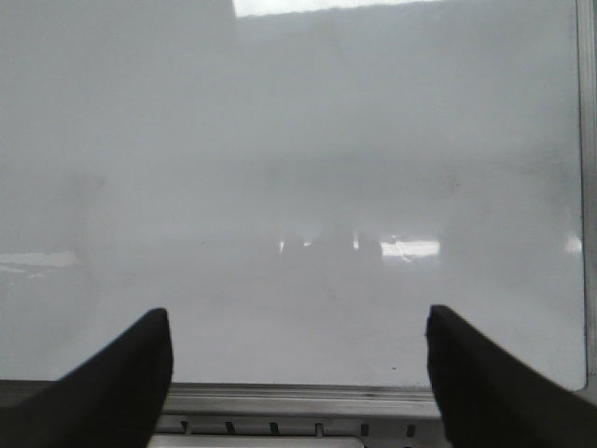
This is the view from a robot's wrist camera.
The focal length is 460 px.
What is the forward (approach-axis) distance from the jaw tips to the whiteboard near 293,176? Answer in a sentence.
In the pointing direction, the distance still to close between the jaws and the whiteboard near 293,176 is 18.9 centimeters.
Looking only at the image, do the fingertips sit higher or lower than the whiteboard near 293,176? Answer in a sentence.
The fingertips are lower in the image.
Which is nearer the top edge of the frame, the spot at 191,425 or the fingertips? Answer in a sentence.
The fingertips are nearer the top of the frame than the spot at 191,425.
